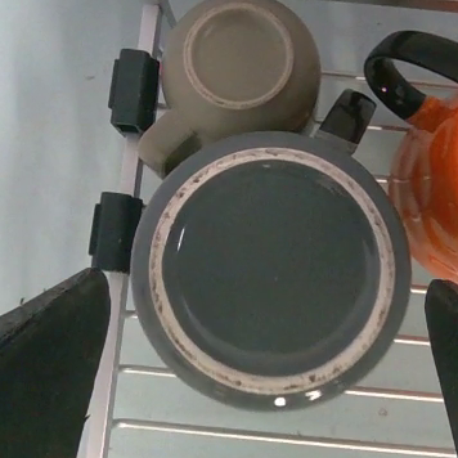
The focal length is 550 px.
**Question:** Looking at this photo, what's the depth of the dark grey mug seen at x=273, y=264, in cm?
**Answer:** 16.0 centimeters.

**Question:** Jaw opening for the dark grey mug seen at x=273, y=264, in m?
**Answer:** 0.081 meters.

